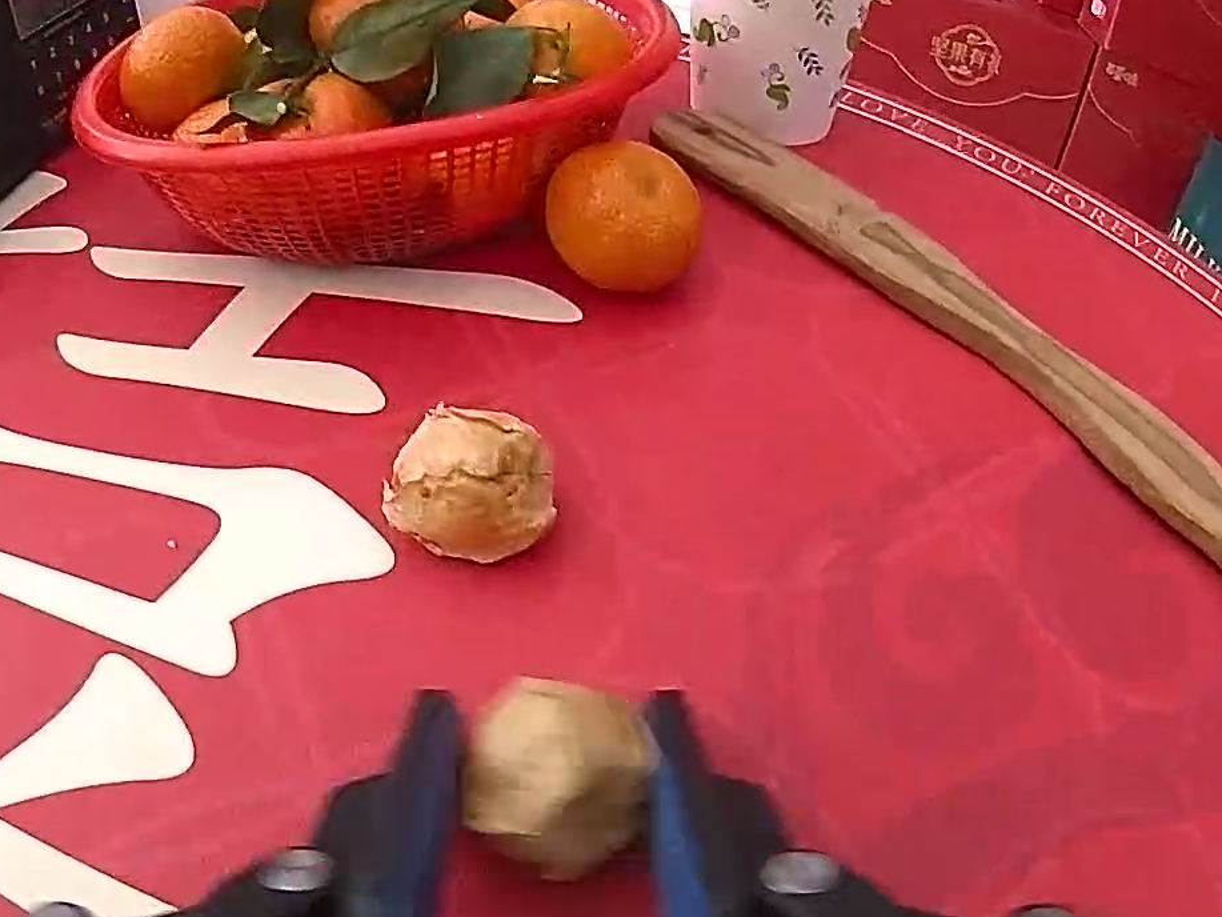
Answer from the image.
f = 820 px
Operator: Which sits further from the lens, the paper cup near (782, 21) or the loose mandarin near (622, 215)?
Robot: Between the loose mandarin near (622, 215) and the paper cup near (782, 21), the greater distance from the camera belongs to the paper cup.
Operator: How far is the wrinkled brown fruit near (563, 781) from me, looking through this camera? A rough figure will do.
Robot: From the viewpoint of this photo, the wrinkled brown fruit near (563, 781) is 4 inches away.
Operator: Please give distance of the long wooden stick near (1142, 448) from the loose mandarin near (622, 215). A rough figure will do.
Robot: The vector from the long wooden stick near (1142, 448) to the loose mandarin near (622, 215) has a length of 5 inches.
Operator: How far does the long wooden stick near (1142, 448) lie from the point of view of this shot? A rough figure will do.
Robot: The long wooden stick near (1142, 448) sits 6 inches from the camera.
